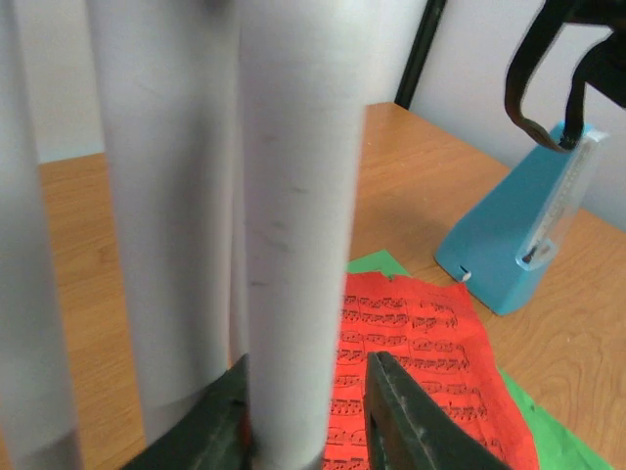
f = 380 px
> What's the z-distance of the point at (393, 63) from the camera in centimetres? No need to be exact.
about 81 centimeters
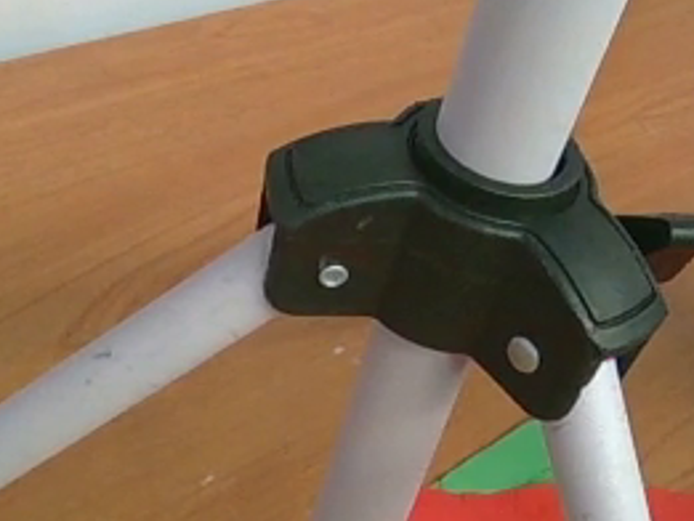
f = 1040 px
> What's the z-distance of the point at (301, 357) from the camera in centimetres? No need to be exact.
about 45 centimeters
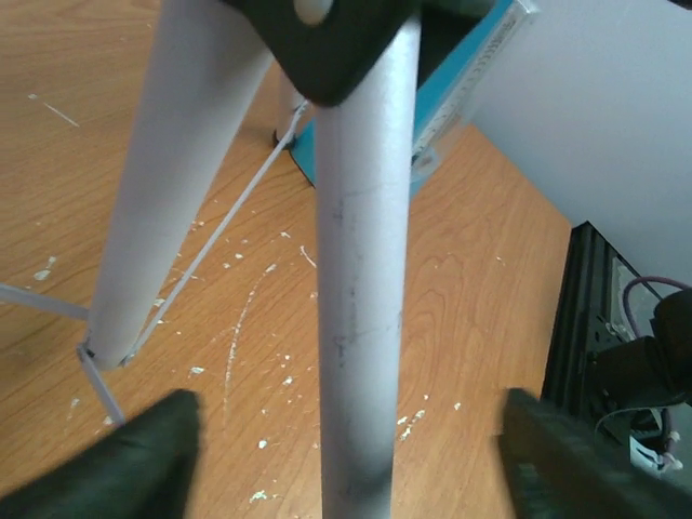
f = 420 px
> What's the z-distance of the point at (108, 215) from the camera in centimetres? No need to be exact.
about 26 centimeters
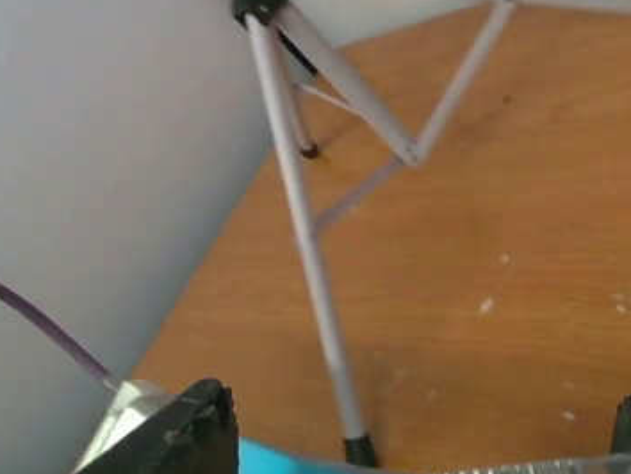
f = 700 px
> What's the z-distance of the point at (150, 373) from the camera in centimetres? No need to be exact.
about 75 centimeters
